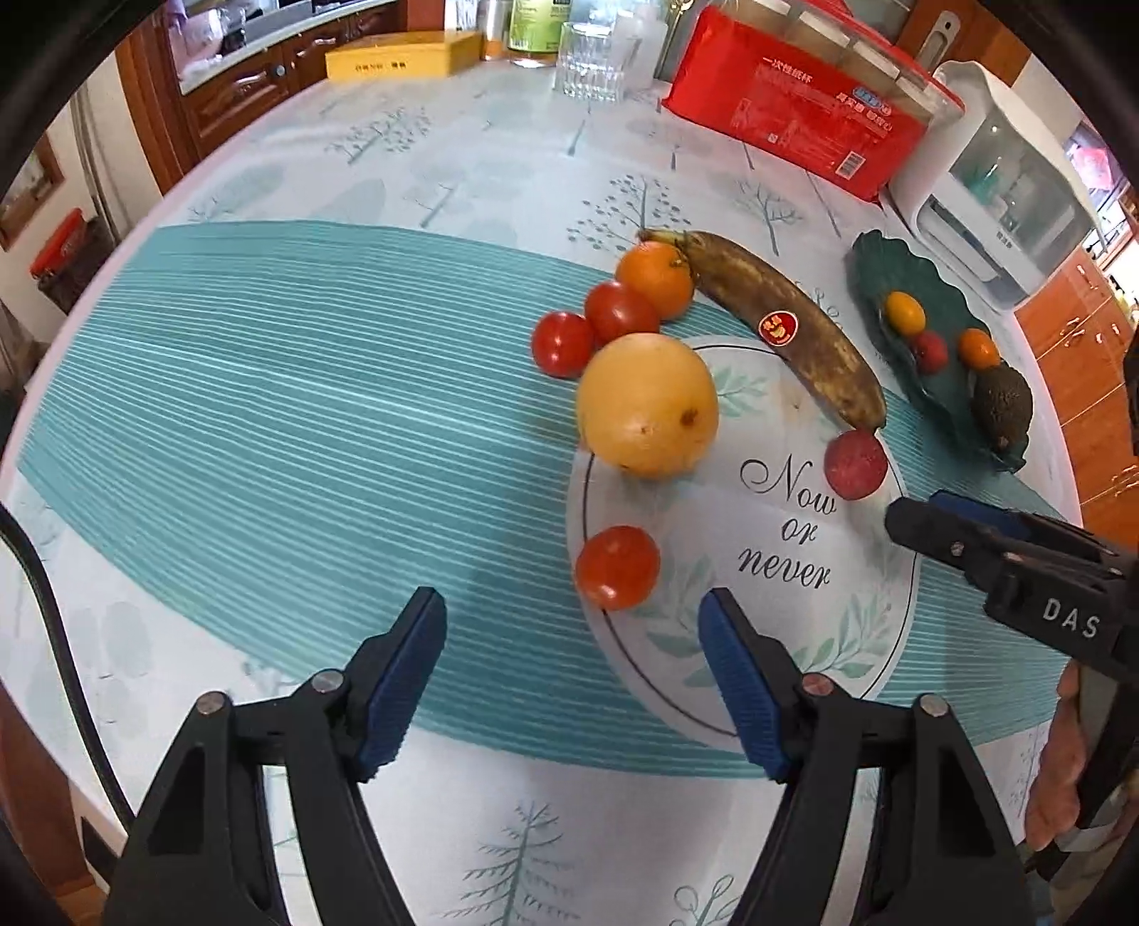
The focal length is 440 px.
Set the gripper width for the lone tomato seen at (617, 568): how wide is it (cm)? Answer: Roughly 3.0 centimeters
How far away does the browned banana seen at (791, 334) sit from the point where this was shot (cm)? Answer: Roughly 19.6 centimeters
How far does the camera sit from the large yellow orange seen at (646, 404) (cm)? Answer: Roughly 13.8 centimeters
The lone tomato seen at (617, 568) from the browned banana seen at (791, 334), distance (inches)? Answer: Roughly 6.1 inches
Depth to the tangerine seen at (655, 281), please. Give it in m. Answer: Roughly 0.185 meters
